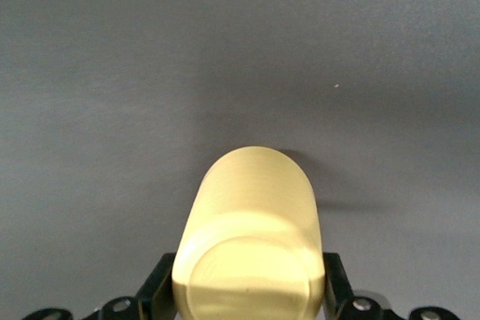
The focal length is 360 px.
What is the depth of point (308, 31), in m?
0.22
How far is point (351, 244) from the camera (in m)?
0.24
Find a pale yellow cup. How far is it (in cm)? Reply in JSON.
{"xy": [249, 274], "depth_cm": 12.9}
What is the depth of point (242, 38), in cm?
21.7
